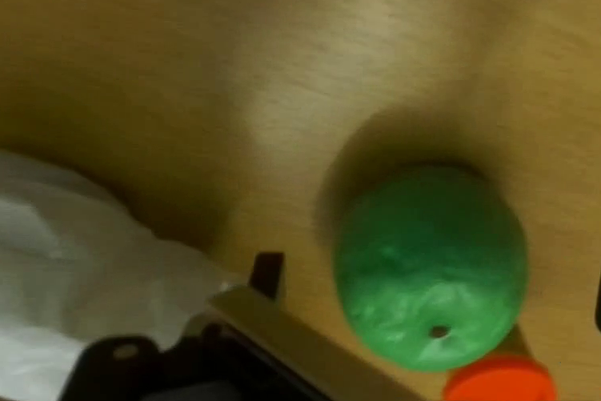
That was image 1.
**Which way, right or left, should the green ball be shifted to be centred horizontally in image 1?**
Left.

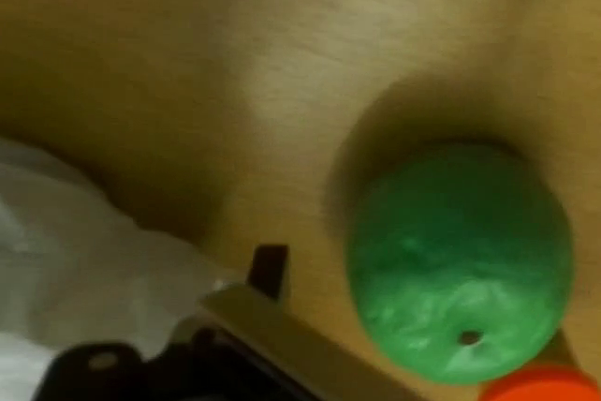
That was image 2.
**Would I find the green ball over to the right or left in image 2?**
Right.

